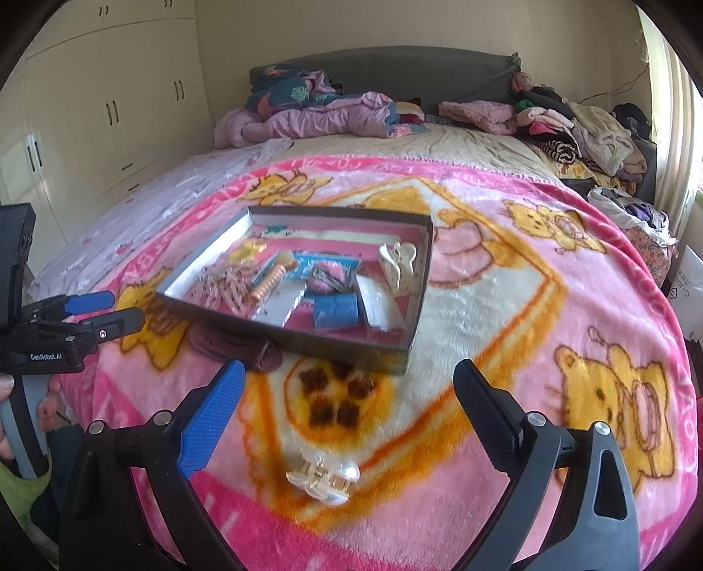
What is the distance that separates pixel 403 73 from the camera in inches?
56.91

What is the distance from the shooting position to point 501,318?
0.245 metres

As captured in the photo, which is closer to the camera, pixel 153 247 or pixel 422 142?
pixel 153 247

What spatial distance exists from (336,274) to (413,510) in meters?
0.229

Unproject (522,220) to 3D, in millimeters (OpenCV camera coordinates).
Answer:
(316, -124, 408)

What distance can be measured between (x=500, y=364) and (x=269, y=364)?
0.677 feet

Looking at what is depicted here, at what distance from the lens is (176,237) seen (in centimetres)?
45.2

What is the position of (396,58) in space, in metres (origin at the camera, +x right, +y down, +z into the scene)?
(0.340, -1.657, 1.391)

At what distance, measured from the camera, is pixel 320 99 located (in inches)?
46.55

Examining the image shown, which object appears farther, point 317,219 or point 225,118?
point 225,118

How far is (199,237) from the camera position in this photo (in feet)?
1.448

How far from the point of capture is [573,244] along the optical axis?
33.7 cm

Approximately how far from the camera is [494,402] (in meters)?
0.076

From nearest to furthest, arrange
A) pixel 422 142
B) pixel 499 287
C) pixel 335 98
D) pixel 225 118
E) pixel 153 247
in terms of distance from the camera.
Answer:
pixel 499 287
pixel 153 247
pixel 422 142
pixel 335 98
pixel 225 118

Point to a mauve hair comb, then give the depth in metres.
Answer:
[233, 347], 0.245 metres

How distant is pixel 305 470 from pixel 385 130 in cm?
122.9

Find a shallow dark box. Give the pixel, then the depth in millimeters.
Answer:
[334, 345], 212 millimeters

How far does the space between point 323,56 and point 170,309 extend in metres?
2.276

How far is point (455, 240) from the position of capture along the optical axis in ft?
1.208
